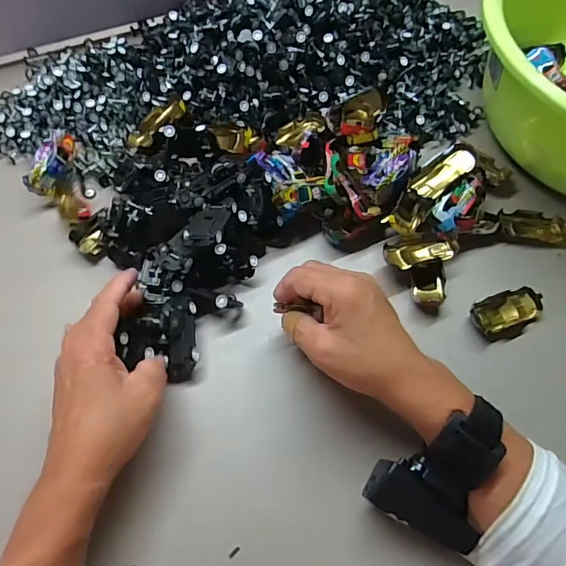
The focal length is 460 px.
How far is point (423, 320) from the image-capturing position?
15.80 inches

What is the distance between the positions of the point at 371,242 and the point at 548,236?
17.0cm

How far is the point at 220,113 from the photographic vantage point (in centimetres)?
45.5

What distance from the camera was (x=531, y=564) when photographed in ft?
0.889

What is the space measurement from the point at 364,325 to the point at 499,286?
0.612ft

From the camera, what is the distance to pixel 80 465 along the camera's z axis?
266 mm

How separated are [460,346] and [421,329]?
0.110 feet

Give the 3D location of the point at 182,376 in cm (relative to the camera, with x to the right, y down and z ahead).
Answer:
(-7.9, 7.3, 35.9)

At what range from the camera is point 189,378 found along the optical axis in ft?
1.190

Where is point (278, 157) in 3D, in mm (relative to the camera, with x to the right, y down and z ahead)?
(-4, -116, 426)

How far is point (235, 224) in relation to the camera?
1.281 ft

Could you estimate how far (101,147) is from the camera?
459mm

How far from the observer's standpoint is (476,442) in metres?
0.276

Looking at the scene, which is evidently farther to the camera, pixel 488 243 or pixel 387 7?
pixel 387 7

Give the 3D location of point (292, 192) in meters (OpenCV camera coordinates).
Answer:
(0.008, -0.077, 0.393)

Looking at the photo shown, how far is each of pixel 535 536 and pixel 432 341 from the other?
15.9cm

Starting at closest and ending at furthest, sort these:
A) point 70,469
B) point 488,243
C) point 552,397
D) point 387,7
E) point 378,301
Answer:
point 70,469
point 378,301
point 488,243
point 387,7
point 552,397

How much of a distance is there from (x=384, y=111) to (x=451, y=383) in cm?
29.8

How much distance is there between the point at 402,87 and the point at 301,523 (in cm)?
42.6

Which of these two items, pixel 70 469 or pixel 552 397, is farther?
pixel 552 397

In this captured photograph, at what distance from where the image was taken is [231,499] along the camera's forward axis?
0.331 metres

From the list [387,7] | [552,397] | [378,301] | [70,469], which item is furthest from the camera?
[552,397]

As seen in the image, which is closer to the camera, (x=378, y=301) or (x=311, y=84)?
(x=378, y=301)
